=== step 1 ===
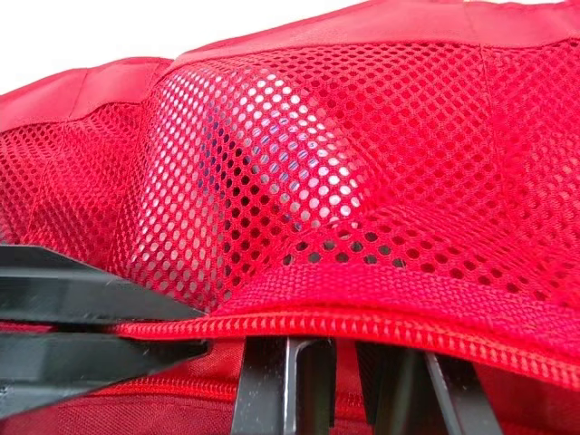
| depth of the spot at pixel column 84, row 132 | 151 mm |
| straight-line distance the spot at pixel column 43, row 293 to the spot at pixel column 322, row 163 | 73 mm |
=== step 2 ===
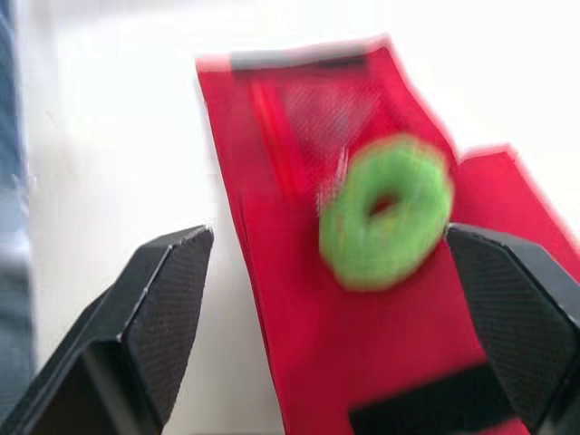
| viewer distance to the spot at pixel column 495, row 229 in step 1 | 94 mm |
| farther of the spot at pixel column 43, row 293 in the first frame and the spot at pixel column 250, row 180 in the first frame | the spot at pixel column 250, row 180 in the first frame |
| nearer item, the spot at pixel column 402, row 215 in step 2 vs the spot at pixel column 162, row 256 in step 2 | the spot at pixel column 162, row 256 in step 2 |
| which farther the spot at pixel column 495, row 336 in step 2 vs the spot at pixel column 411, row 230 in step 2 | the spot at pixel column 411, row 230 in step 2 |
